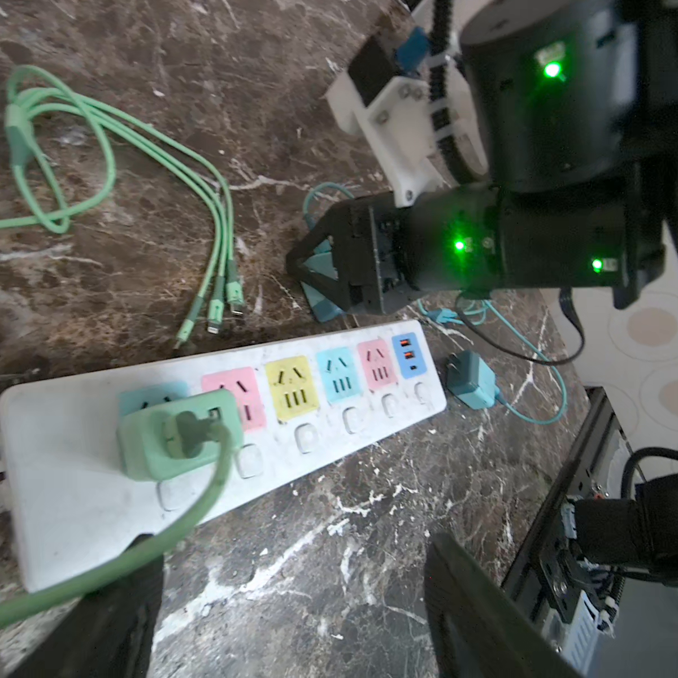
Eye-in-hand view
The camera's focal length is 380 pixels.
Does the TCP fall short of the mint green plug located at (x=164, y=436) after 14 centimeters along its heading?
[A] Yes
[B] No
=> B
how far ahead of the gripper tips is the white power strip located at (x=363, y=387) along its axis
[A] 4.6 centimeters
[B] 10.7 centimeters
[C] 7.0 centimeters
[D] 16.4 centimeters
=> D
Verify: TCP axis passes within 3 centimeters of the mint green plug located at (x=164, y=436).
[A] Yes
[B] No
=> B
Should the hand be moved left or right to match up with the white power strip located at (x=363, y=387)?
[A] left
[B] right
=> B
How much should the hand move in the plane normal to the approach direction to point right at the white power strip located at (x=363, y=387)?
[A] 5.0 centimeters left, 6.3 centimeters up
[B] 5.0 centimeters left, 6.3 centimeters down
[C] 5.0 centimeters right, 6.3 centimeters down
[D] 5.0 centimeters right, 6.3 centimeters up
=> C
